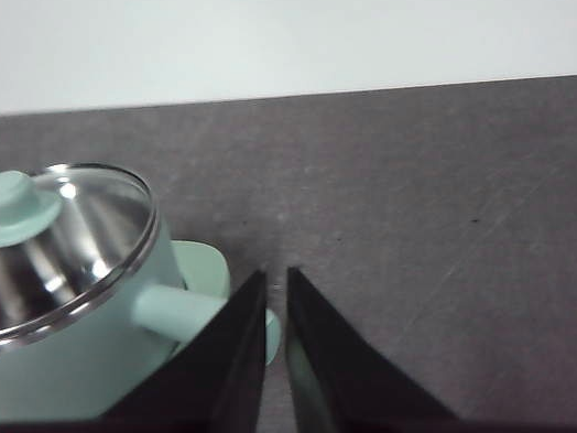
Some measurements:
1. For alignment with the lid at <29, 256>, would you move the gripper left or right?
Hmm, left.
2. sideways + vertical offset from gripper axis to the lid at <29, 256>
Move the gripper 14cm to the left and 8cm down.
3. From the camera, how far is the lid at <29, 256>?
Roughly 28cm from the viewpoint.
